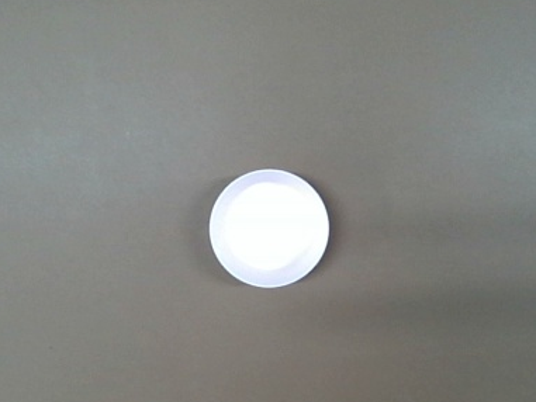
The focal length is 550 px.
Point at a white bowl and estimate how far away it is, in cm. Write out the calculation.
Position in the image: (269, 228)
Opposite edges: (208, 228), (329, 228)
Apparent size = 329 - 208 = 121 px
Actual size ≈ 12.8 cm
Distance from the camera = focal length * actual size / apparent size = 550 * 12.8 / 121 = 58.2 cm
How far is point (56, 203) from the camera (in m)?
0.596
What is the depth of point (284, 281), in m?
0.581
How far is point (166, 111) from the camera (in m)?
0.578
